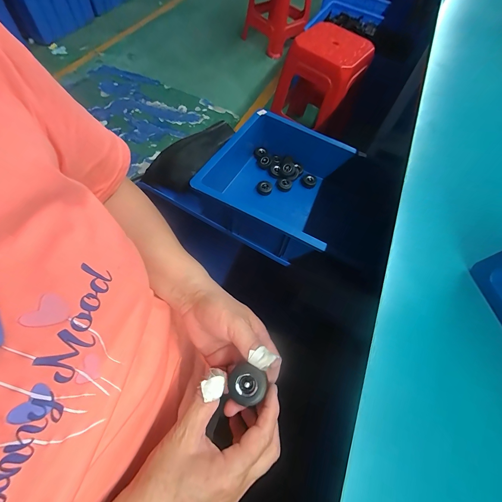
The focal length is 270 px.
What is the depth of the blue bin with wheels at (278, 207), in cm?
61.0
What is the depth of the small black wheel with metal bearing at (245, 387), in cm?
25.7
